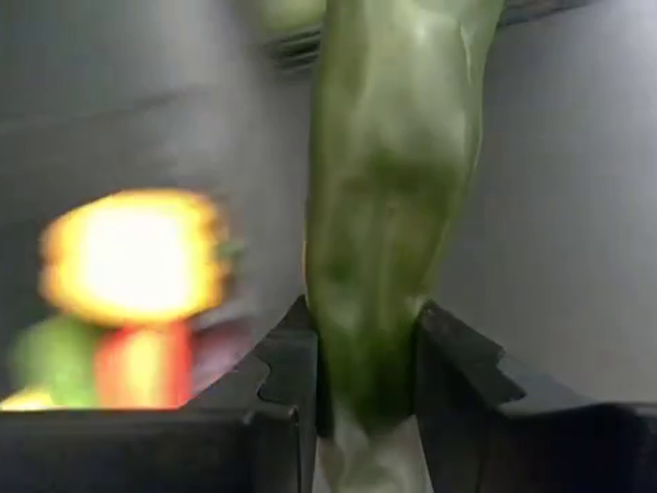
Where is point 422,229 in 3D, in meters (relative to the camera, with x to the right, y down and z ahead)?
(0.017, -0.003, 0.082)

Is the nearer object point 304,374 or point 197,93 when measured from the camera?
point 304,374

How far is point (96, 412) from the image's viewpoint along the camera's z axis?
0.036 metres

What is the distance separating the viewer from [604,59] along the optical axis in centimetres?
34.5

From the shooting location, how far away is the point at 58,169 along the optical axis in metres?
0.309

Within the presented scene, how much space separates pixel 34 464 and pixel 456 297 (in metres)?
0.314

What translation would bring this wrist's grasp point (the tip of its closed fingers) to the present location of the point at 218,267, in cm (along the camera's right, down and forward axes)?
(-8.8, -0.3, 20.3)

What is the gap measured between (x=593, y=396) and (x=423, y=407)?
1.016 ft

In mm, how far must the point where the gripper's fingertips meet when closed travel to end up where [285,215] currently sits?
219

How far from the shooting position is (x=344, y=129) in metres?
0.078

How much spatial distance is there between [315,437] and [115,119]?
29.7cm

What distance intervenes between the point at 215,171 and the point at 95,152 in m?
0.085

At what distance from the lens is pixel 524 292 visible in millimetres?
330

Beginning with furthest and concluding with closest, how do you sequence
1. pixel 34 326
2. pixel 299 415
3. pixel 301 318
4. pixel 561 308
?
pixel 561 308, pixel 34 326, pixel 301 318, pixel 299 415

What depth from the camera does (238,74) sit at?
323mm

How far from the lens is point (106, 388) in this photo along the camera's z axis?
267 millimetres

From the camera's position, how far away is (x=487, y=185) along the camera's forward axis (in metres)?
0.332

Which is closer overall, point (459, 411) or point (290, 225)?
point (459, 411)

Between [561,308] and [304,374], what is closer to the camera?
[304,374]

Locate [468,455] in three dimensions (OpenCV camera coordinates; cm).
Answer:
(2.1, 3.2, 6.8)

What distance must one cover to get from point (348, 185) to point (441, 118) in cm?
2.0

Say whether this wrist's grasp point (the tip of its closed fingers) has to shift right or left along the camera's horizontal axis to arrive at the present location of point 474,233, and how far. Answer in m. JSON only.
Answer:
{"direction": "right", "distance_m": 0.097}

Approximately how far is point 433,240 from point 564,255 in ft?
0.973

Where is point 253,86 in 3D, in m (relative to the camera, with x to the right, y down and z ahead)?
(-0.054, -0.116, 0.323)

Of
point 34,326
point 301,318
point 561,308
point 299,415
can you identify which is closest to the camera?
point 299,415

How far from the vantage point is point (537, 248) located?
33.2 centimetres

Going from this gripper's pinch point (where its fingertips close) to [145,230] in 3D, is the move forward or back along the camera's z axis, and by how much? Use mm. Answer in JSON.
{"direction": "forward", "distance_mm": 151}
